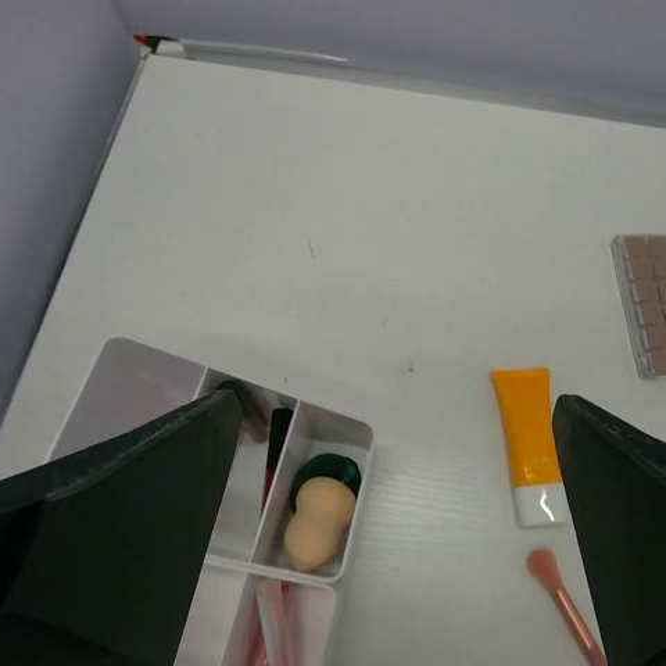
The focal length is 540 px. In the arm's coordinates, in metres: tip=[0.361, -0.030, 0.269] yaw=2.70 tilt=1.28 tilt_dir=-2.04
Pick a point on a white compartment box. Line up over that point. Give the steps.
White compartment box: at (136, 382)
Going straight down, the gripper lands at: (373, 502)
Gap right in the image: about -0.138 m
Gap up in the image: about 0.053 m
Image right, in the arm's axes = (cos(yaw), sin(yaw)) = (cos(2.70), sin(2.70)) = (-0.904, 0.427)
Image up, in the arm's axes = (-sin(yaw), cos(yaw)) = (-0.427, -0.904)
Move = gap right * image right + gap up * image up = -0.138 * (-0.904, 0.427) + 0.053 * (-0.427, -0.904) = (0.102, -0.107) m
New position = tip + move = (0.361, -0.030) + (0.102, -0.107) = (0.463, -0.137) m
Length of the move = sqrt(0.102^2 + (-0.107)^2) = 0.148 m
Lined up to begin with (within 0.02 m)? 0.148 >= 0.02, so no
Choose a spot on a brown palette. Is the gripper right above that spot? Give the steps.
Brown palette: at (654, 297)
Going straight down, the gripper lands at: (373, 502)
Gap right in the image: about 0.225 m
Gap up in the image: about 0.165 m
Image right, in the arm's axes = (cos(yaw), sin(yaw)) = (cos(2.70), sin(2.70)) = (-0.904, 0.427)
Image up, in the arm's axes = (-sin(yaw), cos(yaw)) = (-0.427, -0.904)
Move = gap right * image right + gap up * image up = 0.225 * (-0.904, 0.427) + 0.165 * (-0.427, -0.904) = (-0.274, -0.053) m
New position = tip + move = (0.361, -0.030) + (-0.274, -0.053) = (0.087, -0.083) m
Length of the move = sqrt((-0.274)^2 + (-0.053)^2) = 0.279 m
Lined up (within 0.02 m)? 0.279 >= 0.02, so no
